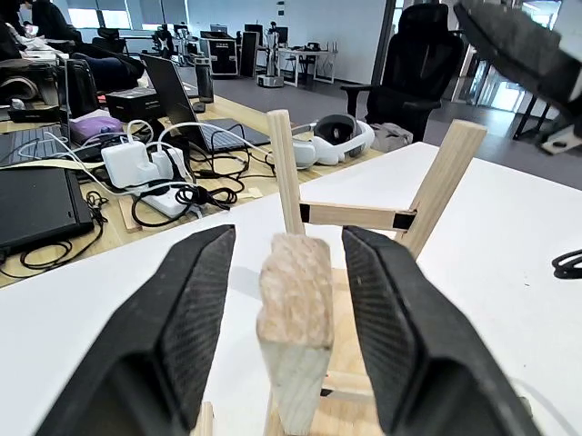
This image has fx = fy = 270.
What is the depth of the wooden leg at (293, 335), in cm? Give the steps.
Physical size ≈ 2.2 cm
Edge pixels: (257, 335), (333, 335)
Apparent size = 333 - 257 = 76 px
Distance from the camera = focal length · physical size / apparent size = 270 · 2.2 / 76 = 7.8 cm
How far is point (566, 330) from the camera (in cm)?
35.2
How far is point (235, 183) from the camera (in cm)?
67.4
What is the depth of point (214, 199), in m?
0.541
